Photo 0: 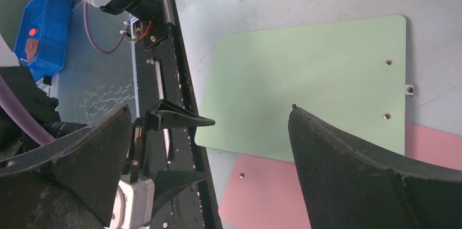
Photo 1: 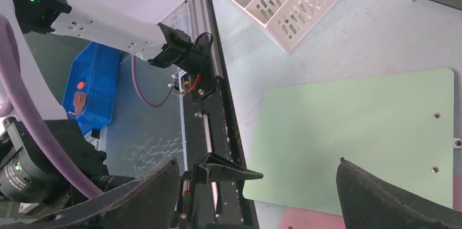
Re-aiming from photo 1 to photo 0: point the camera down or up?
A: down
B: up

A

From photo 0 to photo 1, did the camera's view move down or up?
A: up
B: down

A

